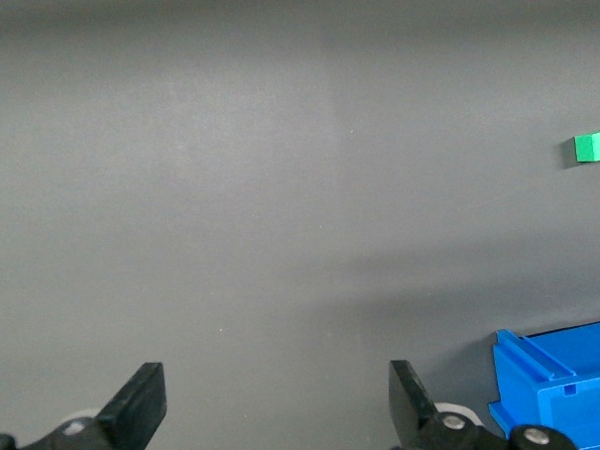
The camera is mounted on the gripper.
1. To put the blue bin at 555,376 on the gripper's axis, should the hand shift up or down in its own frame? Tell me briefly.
It's down.
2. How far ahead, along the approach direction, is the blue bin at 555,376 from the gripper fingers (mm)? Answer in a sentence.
Moving straight along its axis, the tool tip reaches the level of the blue bin at 555,376 after 270 mm.
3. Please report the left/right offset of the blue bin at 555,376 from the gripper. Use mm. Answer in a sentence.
Measured left/right from the fingertips, the blue bin at 555,376 sits 304 mm to the right.
